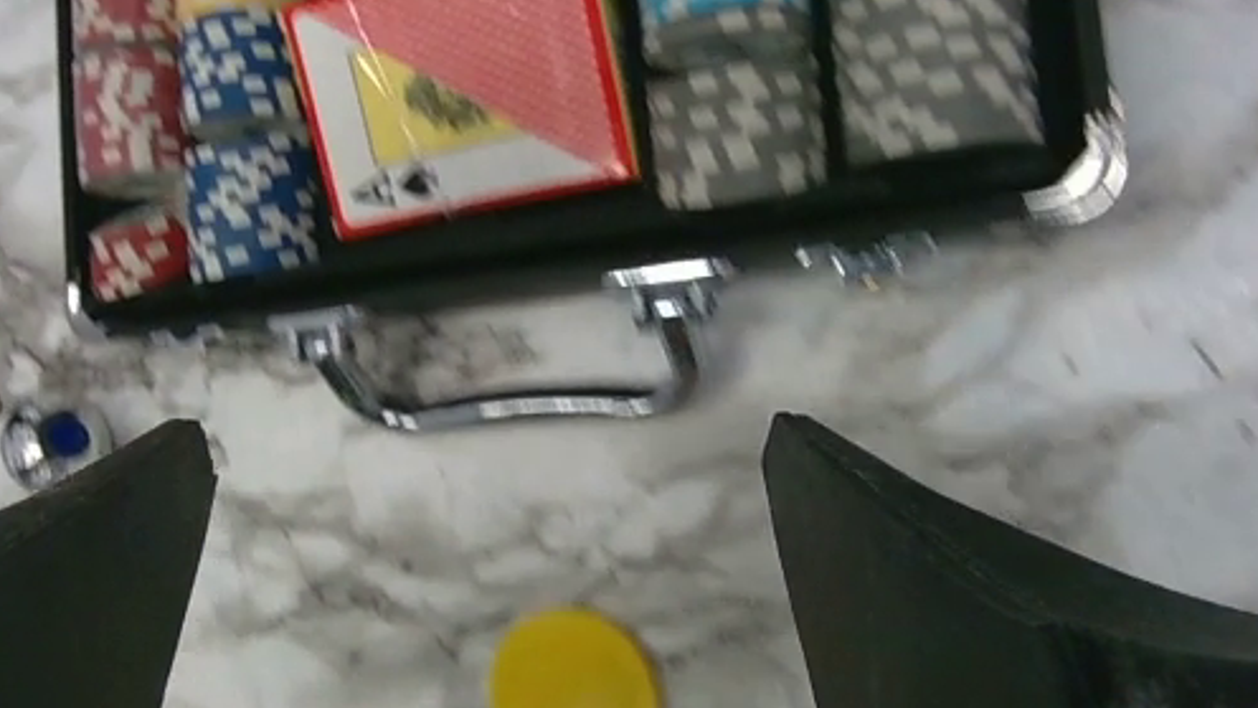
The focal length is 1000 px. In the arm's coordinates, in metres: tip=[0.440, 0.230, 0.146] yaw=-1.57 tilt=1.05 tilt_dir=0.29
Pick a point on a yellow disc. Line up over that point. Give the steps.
Yellow disc: pixel (577, 699)
Spot straight below the gripper: (720, 431)
Gap right in the picture ≈ -0.043 m
Gap up in the picture ≈ -0.073 m
Picture right, in the arm's axes = (cos(yaw), sin(yaw)) = (cos(-1.57), sin(-1.57)) = (0.001, -1.000)
Picture up, in the arm's axes = (-sin(yaw), cos(yaw)) = (1.000, 0.001)
Move = gap right * picture right + gap up * picture up = -0.043 * (0.001, -1.000) + (-0.073) * (1.000, 0.001) = (-0.073, 0.043) m
Target = tip + move = (0.440, 0.230) + (-0.073, 0.043) = (0.367, 0.273) m
Length of the move = sqrt((-0.073)^2 + 0.043^2) = 0.085 m
Lined up already (within 0.02 m)? 0.085 >= 0.02, so no
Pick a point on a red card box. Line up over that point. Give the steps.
Red card box: pixel (470, 79)
Spot straight below the gripper: (720, 431)
Gap right in the picture ≈ -0.053 m
Gap up in the picture ≈ 0.093 m
Picture right, in the arm's axes = (cos(yaw), sin(yaw)) = (cos(-1.57), sin(-1.57)) = (0.001, -1.000)
Picture up, in the arm's axes = (-sin(yaw), cos(yaw)) = (1.000, 0.001)
Move = gap right * picture right + gap up * picture up = -0.053 * (0.001, -1.000) + 0.093 * (1.000, 0.001) = (0.093, 0.053) m
Target = tip + move = (0.440, 0.230) + (0.093, 0.053) = (0.533, 0.283) m
Length of the move = sqrt(0.093^2 + 0.053^2) = 0.107 m
Lined up already (within 0.02 m)? 0.107 >= 0.02, so no
